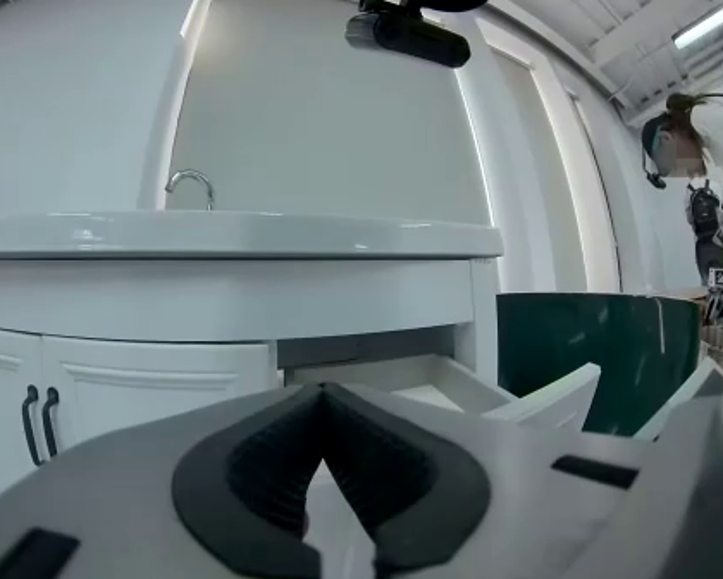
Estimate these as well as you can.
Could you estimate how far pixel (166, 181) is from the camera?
I'd say 77.1 cm.

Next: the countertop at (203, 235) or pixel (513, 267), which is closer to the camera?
The countertop at (203, 235) is closer.

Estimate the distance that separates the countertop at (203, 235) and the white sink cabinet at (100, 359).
Estimated: 19.2 cm.

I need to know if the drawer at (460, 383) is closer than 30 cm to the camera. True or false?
False.

